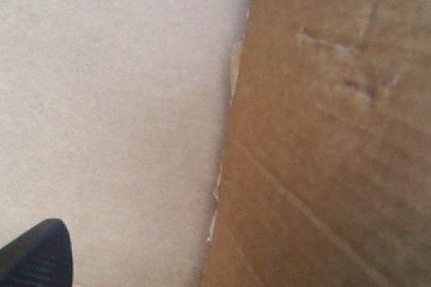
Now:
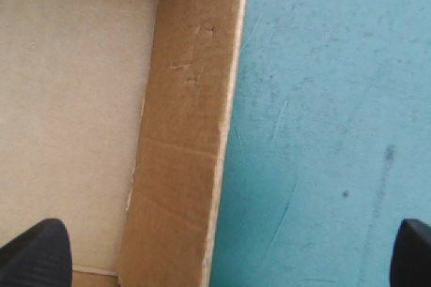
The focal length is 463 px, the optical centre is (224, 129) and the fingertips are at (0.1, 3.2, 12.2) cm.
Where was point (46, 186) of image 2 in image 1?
[78, 186]
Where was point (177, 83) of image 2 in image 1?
[317, 80]
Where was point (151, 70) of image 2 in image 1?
[251, 20]
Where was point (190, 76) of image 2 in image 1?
[354, 78]
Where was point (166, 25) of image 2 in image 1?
out of view
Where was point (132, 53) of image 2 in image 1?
out of view
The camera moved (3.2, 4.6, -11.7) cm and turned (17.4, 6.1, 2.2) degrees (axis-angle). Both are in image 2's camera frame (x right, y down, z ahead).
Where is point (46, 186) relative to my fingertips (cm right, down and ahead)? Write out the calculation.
Match in image 1: (78, 186)
Lens distortion: small
Corrected for the turn = (78, 186) rotated by (-17.4, -6.1, -2.2) degrees = (10, 353)
Parallax in y = 353 - 186 = 167 px
Pixels from centre = 353 - 129 = 224 px
Depth = (focal length * move down - pixels from centre * move ahead) / parallax = (463 * 4.6 - 224 * (-11.7)) / 167 = (2129.8 - (-2620.8)) / 167 = 4750.6 / 167 = 28.4 cm
Right of the camera ≈ -10.8 cm
Down from the camera ≈ 3.4 cm
From the fingertips = (right, down, depth) - fingertips = (-10.8, 3.4, 28.4) - (0.1, 3.2, 12.2) = (-10.9, 0.2, 16.2) cm
Between the fingers? no
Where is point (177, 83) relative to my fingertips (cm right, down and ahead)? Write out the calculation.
Match in image 1: (317, 80)
Lens distortion: small
Corrected for the turn = (317, 80) rotated by (-17.4, -6.1, -2.2) degrees = (268, 219)
Parallax in y = 219 - 83 = 136 px
Pixels from centre = 219 - 129 = 90 px
Depth = (focal length * move down - pixels from centre * move ahead) / parallax = (463 * 4.6 - 90 * (-11.7)) / 136 = (2129.8 - (-1053)) / 136 = 3182.8 / 136 = 23.4 cm
Right of the camera = (x - centre x) * depth / focal length = (177 - 224) * 23.4 / 463 = -2.4 cm
Down from the camera = (y - centre y) * depth / focal length = (83 - 129) * 23.4 / 463 = -2.3 cm
From the fingertips = (right, down, depth) - fingertips = (-2.4, -2.3, 23.4) - (0.1, 3.2, 12.2) = (-2.5, -5.5, 11.2) cm
Between the fingers? no
